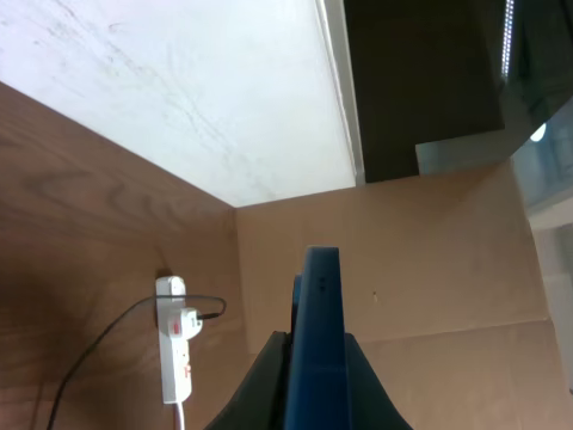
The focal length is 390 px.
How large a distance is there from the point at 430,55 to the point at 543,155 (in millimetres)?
2598

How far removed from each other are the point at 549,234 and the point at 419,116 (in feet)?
9.001

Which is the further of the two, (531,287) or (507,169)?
(507,169)

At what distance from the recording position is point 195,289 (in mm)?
829

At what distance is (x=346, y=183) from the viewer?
101.5 centimetres

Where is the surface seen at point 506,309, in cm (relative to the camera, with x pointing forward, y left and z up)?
(89.9, -53.5, -23.1)

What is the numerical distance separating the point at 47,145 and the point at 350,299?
75.1cm

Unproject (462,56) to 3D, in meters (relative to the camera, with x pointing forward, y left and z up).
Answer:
(0.975, -0.460, 0.413)

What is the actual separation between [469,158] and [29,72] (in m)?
0.947

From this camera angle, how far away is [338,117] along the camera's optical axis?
0.627m

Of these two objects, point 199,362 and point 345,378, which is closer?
point 345,378

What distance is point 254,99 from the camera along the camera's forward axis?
540 mm

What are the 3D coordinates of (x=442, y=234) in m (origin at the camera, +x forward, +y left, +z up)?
(0.969, -0.401, -0.051)

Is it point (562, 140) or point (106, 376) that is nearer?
point (106, 376)

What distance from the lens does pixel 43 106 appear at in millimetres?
503

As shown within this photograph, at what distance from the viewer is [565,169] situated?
2.843 metres

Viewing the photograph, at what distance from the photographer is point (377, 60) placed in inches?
35.32

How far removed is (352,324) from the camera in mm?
995

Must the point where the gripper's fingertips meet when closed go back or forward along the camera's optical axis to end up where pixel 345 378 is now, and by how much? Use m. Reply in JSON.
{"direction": "back", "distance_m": 0.027}

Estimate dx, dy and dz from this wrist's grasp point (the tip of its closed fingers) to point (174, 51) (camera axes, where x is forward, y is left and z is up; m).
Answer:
(0.332, 0.126, 0.209)

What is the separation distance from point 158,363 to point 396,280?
0.599 metres

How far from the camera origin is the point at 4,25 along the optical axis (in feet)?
1.207

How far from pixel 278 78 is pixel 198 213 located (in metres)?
0.481

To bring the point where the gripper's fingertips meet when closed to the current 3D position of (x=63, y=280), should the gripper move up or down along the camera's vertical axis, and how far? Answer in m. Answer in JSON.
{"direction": "down", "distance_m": 0.045}

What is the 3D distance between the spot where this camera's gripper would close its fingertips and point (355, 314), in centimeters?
94.5

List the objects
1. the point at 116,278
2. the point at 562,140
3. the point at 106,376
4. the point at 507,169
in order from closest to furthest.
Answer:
1. the point at 106,376
2. the point at 116,278
3. the point at 507,169
4. the point at 562,140

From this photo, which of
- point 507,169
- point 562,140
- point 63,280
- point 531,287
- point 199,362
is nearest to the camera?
point 63,280
